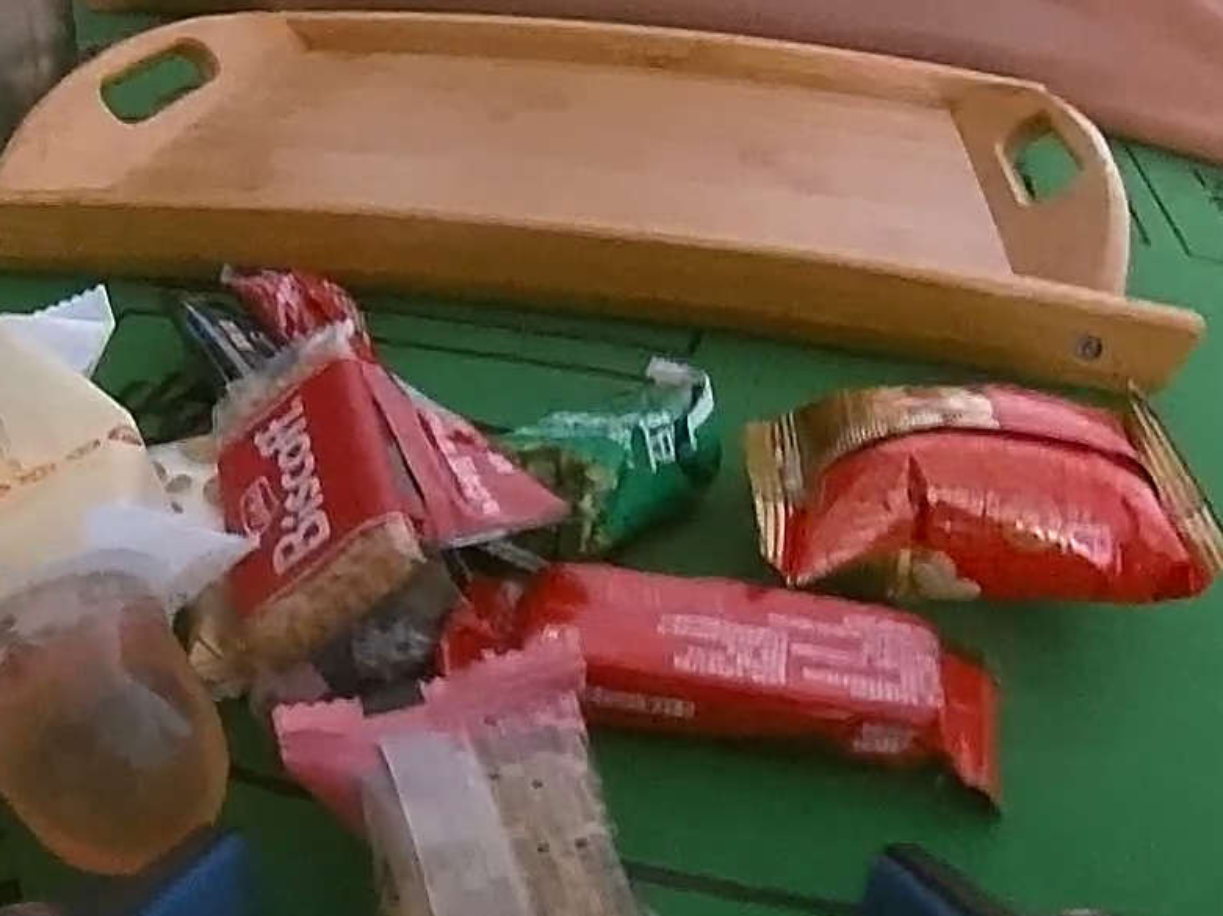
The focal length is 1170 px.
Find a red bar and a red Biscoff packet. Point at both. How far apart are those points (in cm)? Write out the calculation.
Red bar: at (746, 656), depth ≈ 18.3 cm
Red Biscoff packet: at (315, 500), depth ≈ 18.6 cm
Difference across the image ≈ 7.3 cm
Depth difference = 18.6 - 18.3 = 0.3 cm
Straight-line distance = sqrt(difference across the image^2 + depth difference^2) = sqrt(7.3^2 + 0.3^2) = 7.3 cm
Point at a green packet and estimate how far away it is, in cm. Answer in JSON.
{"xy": [636, 453], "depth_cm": 21.8}
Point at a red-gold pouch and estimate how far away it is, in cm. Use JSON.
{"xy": [996, 500], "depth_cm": 19.7}
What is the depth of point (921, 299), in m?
0.280
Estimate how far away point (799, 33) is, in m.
0.523
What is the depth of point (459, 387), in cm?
27.7
